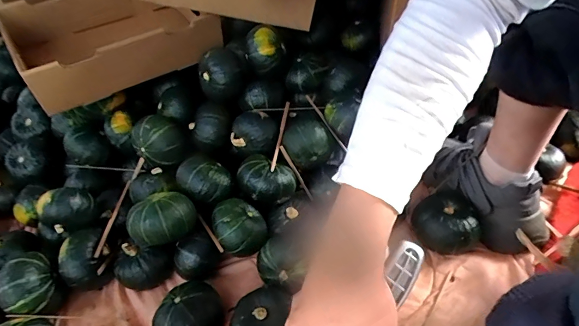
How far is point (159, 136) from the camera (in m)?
0.597
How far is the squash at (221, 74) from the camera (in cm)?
64.0
